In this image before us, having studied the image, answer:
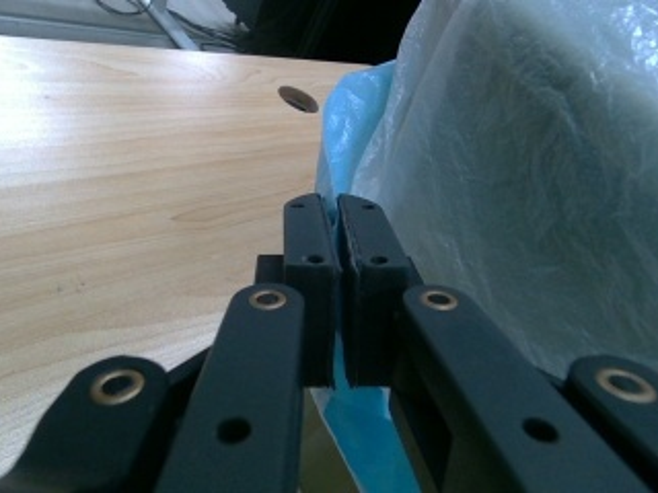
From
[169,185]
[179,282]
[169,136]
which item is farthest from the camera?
[169,136]

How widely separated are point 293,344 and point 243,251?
0.768ft

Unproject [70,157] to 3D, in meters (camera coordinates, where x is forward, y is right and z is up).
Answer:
(0.275, -0.166, 0.058)

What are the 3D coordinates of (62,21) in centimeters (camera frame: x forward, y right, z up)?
(148.9, -93.5, 79.1)

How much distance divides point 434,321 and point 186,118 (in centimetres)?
34.4

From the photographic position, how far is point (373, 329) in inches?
3.36

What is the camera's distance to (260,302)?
0.07 m

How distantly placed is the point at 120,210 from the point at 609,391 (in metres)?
0.27

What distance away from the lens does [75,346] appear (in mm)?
199

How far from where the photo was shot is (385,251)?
89 mm

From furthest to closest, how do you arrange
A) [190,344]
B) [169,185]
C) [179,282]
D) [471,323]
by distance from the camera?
[169,185] → [179,282] → [190,344] → [471,323]

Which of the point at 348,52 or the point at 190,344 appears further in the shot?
the point at 348,52

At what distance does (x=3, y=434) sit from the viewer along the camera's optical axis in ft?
0.54

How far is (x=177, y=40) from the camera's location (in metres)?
1.74

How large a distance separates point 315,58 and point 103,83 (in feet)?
4.49

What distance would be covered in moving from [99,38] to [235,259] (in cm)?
163.8

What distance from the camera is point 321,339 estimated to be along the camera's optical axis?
0.282 ft

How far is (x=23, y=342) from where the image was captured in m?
0.19

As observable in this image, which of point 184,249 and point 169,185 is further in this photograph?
point 169,185

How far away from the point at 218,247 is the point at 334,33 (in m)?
1.46

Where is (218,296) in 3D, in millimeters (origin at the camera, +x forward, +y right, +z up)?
(258, -65, -30)

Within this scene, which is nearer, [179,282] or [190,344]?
[190,344]

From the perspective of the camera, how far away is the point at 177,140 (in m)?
0.34
